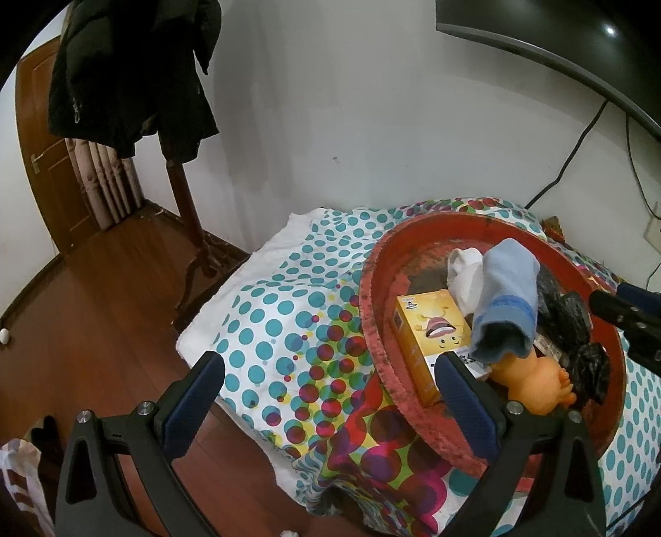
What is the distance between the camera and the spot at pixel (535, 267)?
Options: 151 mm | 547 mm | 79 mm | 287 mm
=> 151 mm
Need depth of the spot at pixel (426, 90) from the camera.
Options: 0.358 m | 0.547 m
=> 0.358 m
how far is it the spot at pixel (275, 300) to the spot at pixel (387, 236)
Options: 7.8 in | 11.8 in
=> 7.8 in
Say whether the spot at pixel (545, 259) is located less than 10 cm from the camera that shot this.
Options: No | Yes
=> No
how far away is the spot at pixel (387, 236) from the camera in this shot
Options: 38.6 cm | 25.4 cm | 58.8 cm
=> 25.4 cm
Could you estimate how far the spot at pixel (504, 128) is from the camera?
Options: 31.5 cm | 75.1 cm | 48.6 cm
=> 31.5 cm
